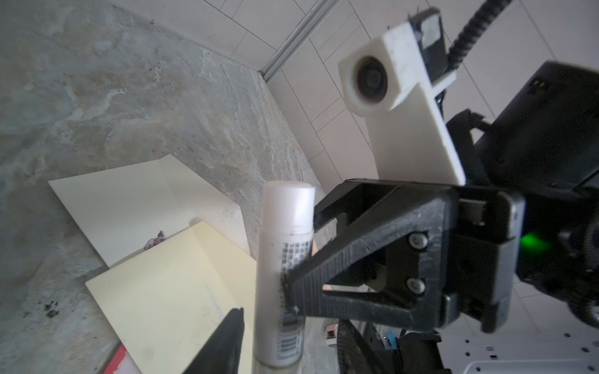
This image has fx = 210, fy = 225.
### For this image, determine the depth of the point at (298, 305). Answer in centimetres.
8.5 cm

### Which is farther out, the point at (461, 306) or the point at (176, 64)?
the point at (176, 64)

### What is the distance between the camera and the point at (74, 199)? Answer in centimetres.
20.0 cm

